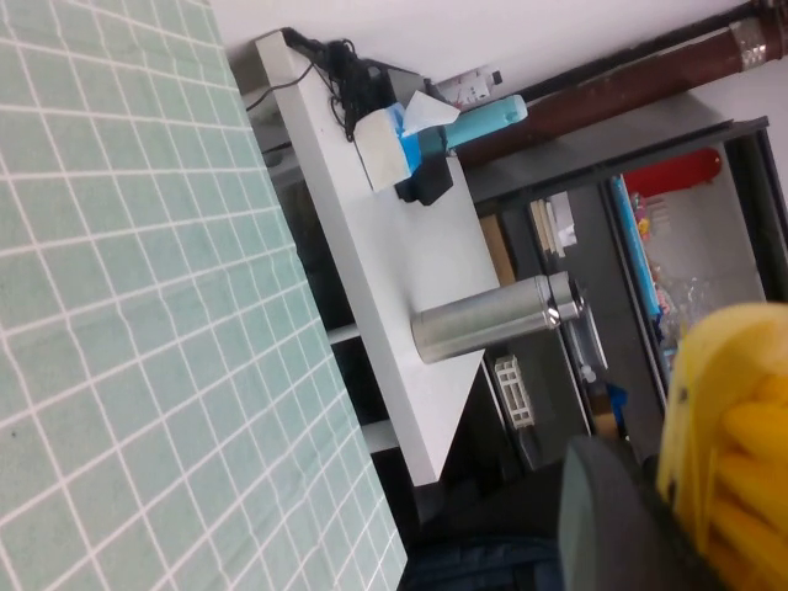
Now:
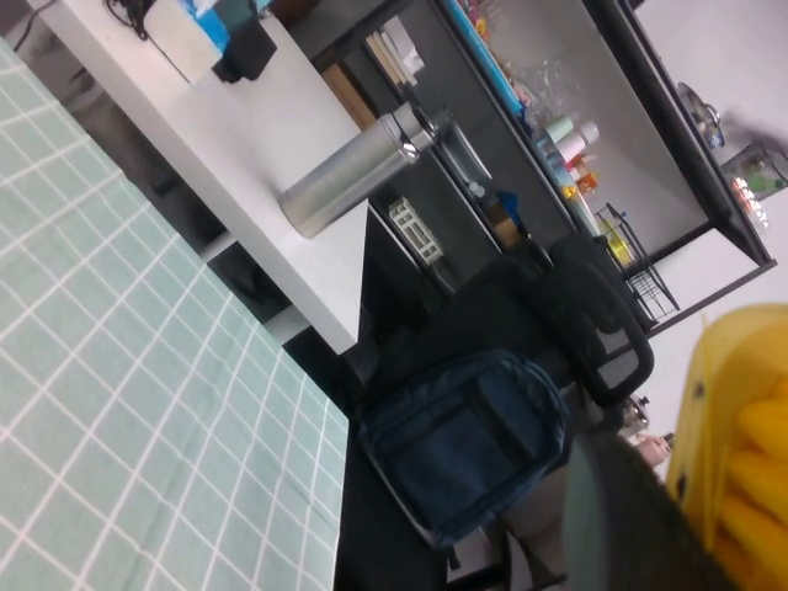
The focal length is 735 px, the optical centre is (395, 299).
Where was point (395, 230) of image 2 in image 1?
[495, 384]
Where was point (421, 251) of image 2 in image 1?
[513, 413]
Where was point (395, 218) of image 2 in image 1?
[499, 373]
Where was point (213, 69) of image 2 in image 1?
[396, 185]
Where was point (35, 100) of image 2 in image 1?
[249, 160]
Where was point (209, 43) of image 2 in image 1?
[404, 162]
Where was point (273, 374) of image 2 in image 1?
[356, 484]
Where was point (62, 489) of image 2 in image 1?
[143, 521]
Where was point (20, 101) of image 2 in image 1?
[237, 157]
